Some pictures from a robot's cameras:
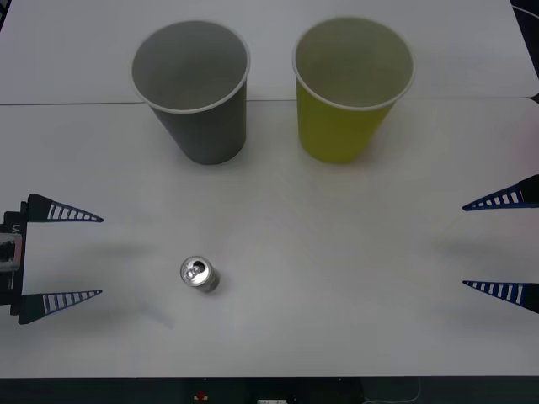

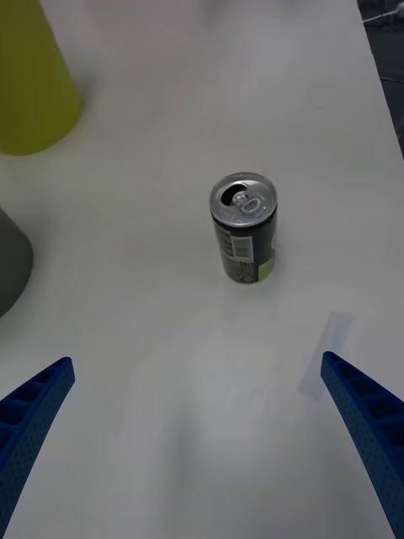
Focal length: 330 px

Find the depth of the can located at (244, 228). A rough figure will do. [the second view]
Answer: 24 cm
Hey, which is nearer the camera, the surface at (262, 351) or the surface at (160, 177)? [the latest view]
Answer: the surface at (262, 351)
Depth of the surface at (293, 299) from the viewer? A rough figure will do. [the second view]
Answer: 31 cm
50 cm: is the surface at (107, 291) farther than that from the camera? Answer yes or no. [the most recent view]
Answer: no
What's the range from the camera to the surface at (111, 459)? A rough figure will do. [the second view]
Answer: 27 cm
